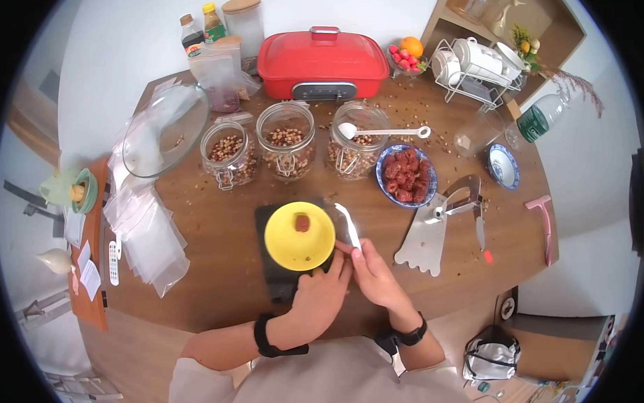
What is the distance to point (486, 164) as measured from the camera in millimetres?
495

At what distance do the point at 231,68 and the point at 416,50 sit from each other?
515 mm

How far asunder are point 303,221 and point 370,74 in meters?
0.374

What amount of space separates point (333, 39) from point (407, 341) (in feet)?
2.191

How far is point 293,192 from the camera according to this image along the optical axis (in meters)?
0.447

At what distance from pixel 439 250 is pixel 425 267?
52mm

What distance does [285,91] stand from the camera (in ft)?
1.477

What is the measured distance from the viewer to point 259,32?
0.424 metres

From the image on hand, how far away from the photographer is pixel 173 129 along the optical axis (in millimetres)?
464

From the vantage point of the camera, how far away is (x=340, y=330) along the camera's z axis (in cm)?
41.2

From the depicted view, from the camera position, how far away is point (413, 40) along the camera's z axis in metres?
0.458

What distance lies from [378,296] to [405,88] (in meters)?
0.583

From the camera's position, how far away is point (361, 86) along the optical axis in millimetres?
454

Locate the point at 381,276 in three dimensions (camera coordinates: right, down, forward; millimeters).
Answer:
(96, 120, 317)

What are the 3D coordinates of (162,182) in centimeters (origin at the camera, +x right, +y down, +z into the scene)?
(-40.9, -4.9, 43.1)

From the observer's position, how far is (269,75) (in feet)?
1.383

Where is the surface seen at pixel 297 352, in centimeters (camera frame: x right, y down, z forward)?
(-3.9, 24.3, 28.0)

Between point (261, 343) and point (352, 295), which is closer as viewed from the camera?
point (261, 343)

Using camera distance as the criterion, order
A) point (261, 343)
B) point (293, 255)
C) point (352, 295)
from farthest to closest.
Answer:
point (352, 295) → point (293, 255) → point (261, 343)

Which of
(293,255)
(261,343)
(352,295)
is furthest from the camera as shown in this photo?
(352,295)

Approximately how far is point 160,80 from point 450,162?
1.033 m

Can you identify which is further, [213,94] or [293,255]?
[213,94]
